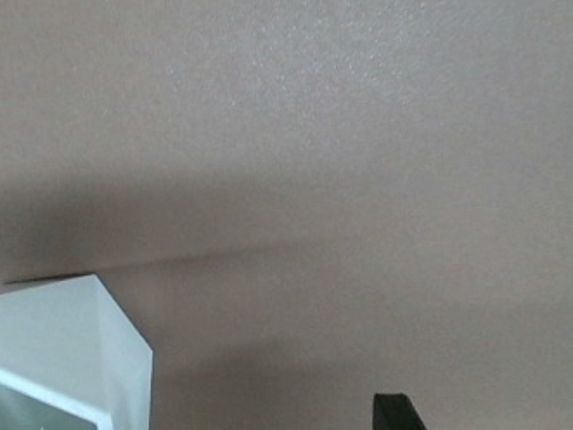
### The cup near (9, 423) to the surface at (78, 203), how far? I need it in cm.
~7.9 cm.

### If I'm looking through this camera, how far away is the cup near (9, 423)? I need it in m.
~0.224 m.

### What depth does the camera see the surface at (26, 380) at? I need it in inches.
~5.9 in.

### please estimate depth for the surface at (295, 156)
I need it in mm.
~219 mm.

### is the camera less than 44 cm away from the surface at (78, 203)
Yep.

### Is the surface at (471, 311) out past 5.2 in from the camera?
Yep.

